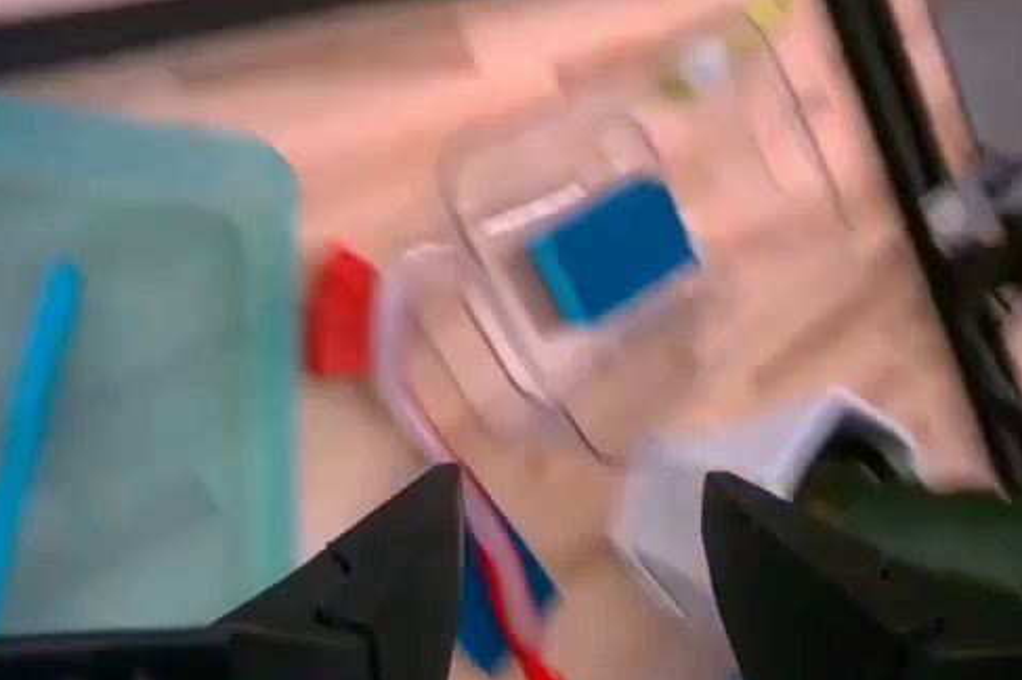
> How wide must the gripper open to fit around the item located at (x=611, y=246) (millimetres)? Digits only.
72
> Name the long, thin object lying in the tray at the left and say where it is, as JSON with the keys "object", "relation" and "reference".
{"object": "blue stick", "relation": "in", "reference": "teal tray"}
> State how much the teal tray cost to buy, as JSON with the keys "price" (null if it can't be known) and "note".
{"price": null, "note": "The photo can't show what the tray cost, so I can't tell."}
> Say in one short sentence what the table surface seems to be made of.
The table surface seems to be made of wood, or something with a wood-like finish.
